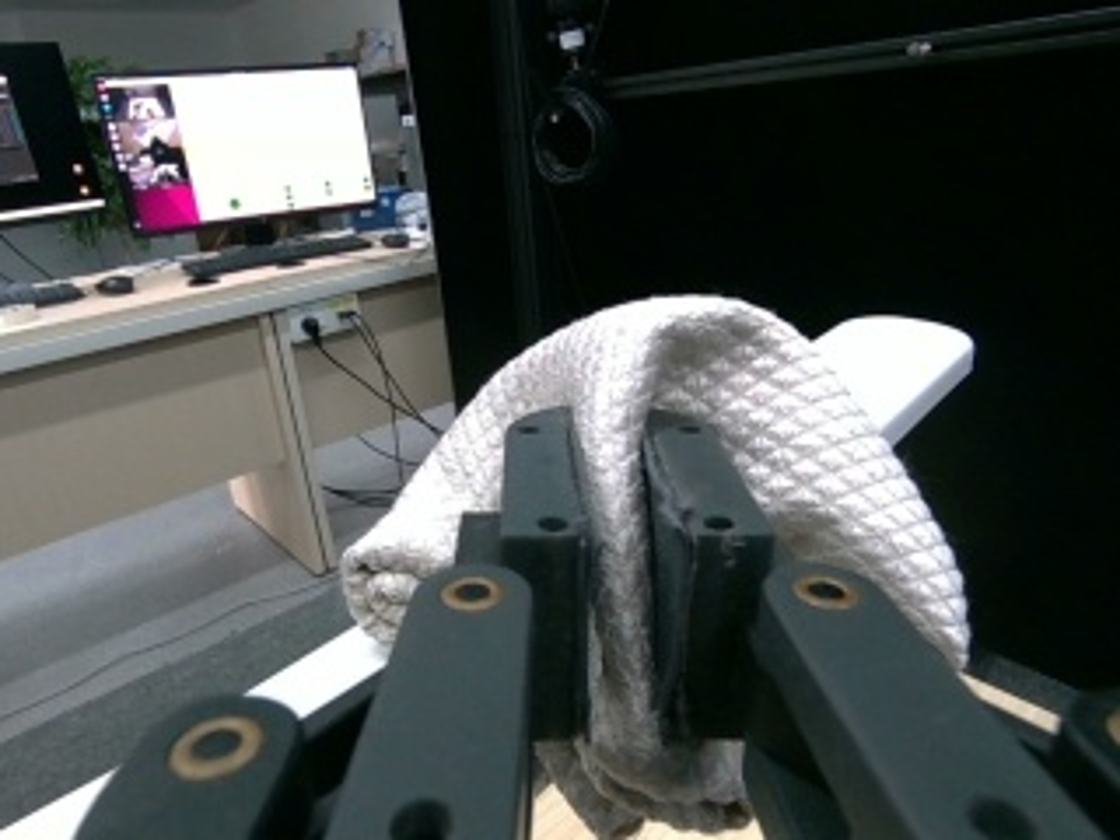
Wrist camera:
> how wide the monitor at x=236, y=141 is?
About 14 inches.
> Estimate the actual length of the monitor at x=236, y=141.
About 23 inches.
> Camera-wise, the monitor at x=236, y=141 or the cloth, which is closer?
The cloth.
